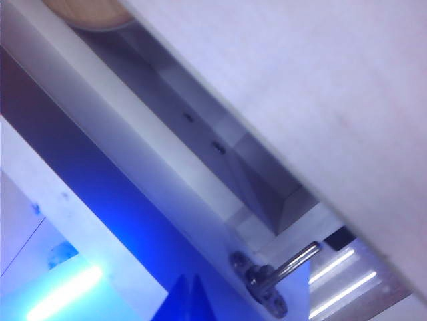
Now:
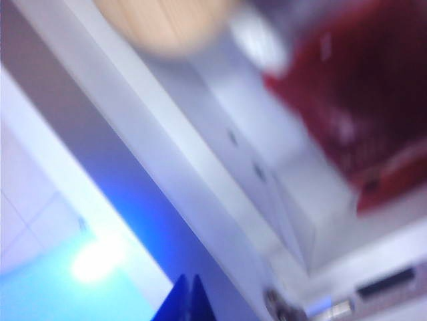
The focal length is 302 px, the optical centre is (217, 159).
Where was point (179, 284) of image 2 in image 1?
on the gripper
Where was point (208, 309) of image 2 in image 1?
on the gripper
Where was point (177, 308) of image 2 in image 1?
on the gripper
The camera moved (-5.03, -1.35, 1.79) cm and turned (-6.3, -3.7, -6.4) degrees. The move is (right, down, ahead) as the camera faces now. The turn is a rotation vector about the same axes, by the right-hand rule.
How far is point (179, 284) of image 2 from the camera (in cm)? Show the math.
Match in image 1: it moves with the camera, so can't triangulate
Depth ≈ 8.9 cm
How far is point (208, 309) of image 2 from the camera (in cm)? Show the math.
Match in image 1: it moves with the camera, so can't triangulate
Depth ≈ 7.9 cm
